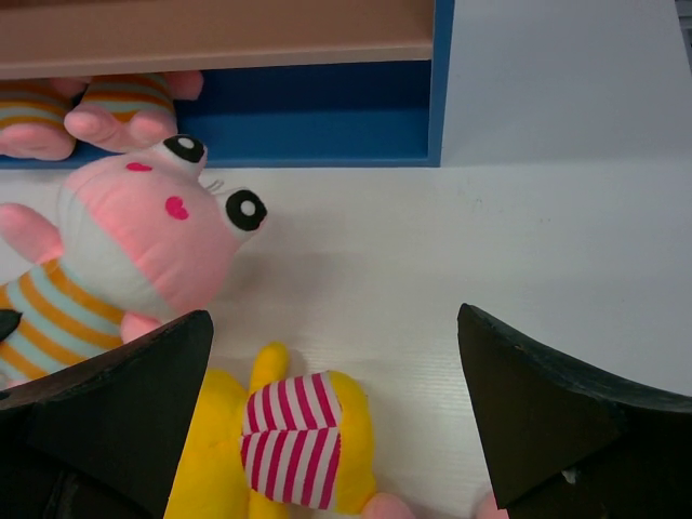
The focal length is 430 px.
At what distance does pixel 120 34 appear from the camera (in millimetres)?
322

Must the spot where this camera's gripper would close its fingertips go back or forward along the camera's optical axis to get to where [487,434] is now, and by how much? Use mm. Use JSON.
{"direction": "back", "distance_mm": 31}

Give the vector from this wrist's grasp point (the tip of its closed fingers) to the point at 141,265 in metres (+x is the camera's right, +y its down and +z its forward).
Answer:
(-0.111, -0.018, 0.088)

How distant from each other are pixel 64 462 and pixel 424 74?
438 mm

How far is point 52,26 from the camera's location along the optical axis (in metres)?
0.337

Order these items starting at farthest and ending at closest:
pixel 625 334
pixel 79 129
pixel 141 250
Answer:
1. pixel 79 129
2. pixel 625 334
3. pixel 141 250

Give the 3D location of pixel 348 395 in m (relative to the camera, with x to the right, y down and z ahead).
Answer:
(0.000, 0.086, 0.277)

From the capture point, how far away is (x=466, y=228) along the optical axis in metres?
0.379

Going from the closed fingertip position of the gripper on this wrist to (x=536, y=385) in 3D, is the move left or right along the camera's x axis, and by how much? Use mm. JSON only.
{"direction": "right", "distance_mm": 43}

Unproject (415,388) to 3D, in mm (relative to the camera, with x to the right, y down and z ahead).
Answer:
(53, 99, 336)

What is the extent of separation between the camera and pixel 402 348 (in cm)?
34.8

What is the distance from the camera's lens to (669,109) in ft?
1.286

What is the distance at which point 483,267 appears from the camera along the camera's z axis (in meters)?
0.364

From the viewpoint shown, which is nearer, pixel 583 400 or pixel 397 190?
pixel 583 400

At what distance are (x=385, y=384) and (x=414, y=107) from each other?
263mm

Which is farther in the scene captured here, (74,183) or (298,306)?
(298,306)

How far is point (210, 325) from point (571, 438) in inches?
4.60

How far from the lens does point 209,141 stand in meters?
0.443

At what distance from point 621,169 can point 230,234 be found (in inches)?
13.48

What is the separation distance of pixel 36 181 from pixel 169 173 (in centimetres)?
32.3

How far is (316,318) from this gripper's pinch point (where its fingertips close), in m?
0.222

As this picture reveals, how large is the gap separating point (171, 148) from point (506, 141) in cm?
29.8

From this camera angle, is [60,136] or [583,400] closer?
[583,400]

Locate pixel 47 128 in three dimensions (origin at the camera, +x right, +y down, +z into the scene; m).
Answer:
(-0.294, -0.132, 0.412)

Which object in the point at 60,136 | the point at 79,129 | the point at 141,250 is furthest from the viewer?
the point at 60,136

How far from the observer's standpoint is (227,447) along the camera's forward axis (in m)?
0.268

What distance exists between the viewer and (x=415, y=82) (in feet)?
1.400
